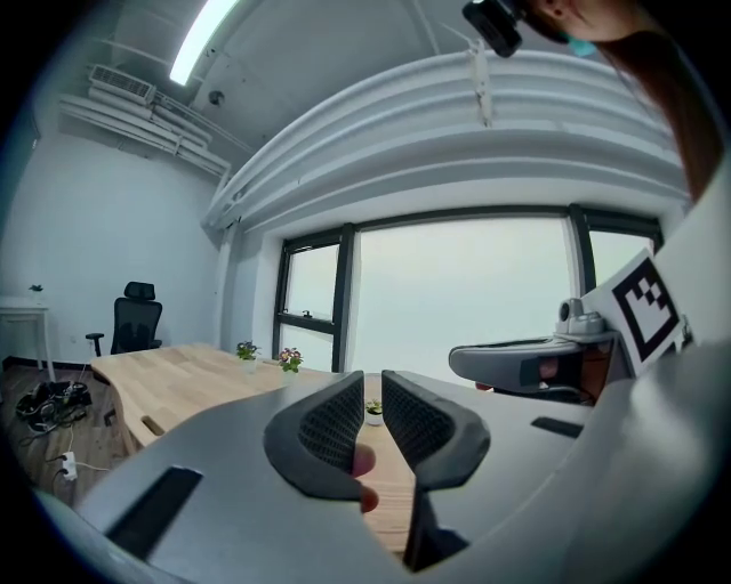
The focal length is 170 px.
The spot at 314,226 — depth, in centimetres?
Around 150.9 centimetres
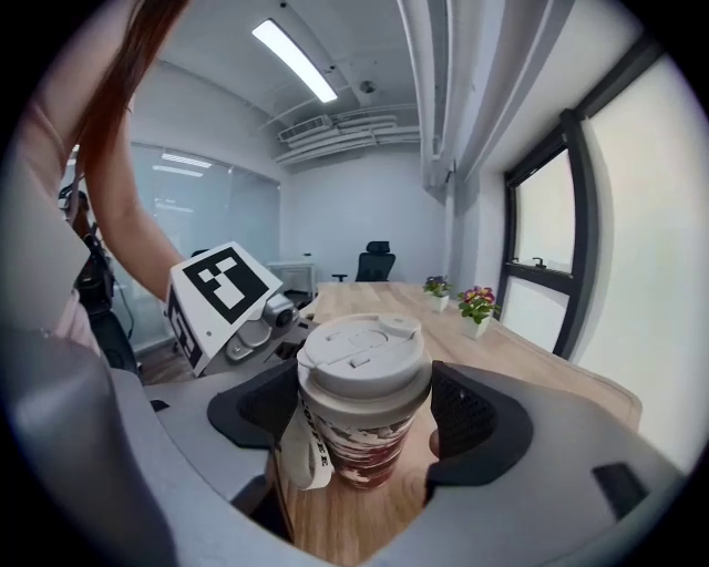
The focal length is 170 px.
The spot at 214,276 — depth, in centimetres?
Around 9.8 centimetres
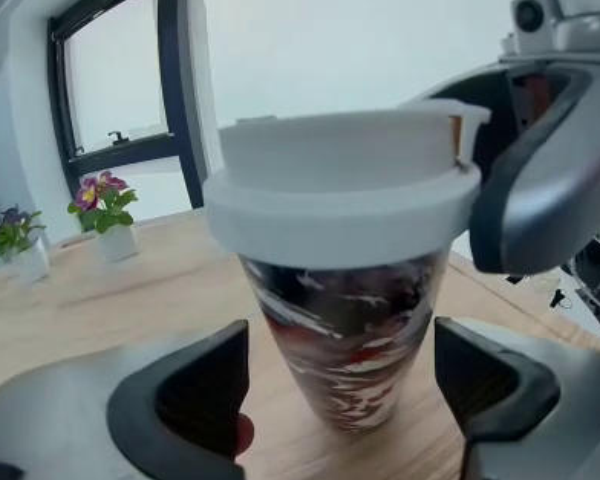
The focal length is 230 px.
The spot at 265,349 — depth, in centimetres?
Around 21.4 centimetres
